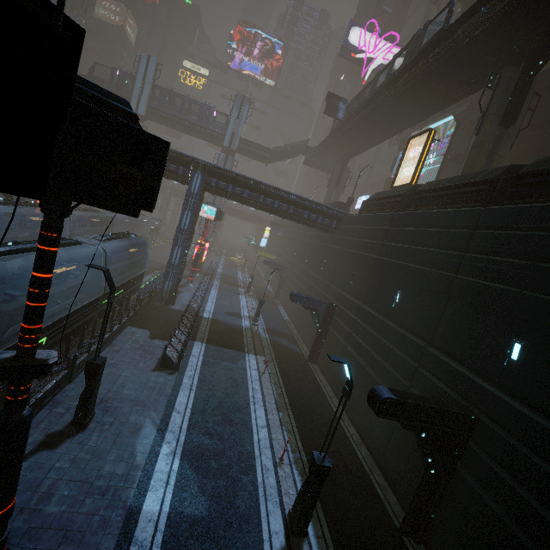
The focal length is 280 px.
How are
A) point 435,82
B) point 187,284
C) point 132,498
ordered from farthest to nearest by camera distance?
point 187,284 > point 435,82 > point 132,498

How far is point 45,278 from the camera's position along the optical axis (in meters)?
4.50

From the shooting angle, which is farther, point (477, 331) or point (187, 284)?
point (187, 284)

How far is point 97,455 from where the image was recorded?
28.8ft

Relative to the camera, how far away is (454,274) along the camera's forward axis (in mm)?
11344

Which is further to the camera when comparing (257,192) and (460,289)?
(257,192)

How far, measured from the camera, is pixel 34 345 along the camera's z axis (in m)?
4.71

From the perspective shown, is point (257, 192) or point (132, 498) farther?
point (257, 192)

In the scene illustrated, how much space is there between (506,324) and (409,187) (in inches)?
440

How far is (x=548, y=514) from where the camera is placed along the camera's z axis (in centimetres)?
665

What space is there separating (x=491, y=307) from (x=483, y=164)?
1115 cm

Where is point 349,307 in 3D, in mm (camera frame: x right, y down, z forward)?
(5060, 2194, 18719)

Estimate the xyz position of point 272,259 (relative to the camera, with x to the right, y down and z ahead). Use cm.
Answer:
(-39, -286, 4950)

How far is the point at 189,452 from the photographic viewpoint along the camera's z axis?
996 cm

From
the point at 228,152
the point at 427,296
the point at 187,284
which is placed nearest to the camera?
the point at 427,296

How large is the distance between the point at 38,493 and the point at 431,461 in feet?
37.7

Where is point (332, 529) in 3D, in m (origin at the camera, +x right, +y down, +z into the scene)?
(1.84, 8.19, 8.84)

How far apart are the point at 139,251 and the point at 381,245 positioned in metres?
19.2

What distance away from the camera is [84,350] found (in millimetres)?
12961

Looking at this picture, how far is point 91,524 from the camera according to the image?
699 centimetres

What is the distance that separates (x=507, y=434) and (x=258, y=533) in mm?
7789

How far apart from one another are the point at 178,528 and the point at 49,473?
13.2 feet

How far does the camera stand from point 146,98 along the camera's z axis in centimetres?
4034
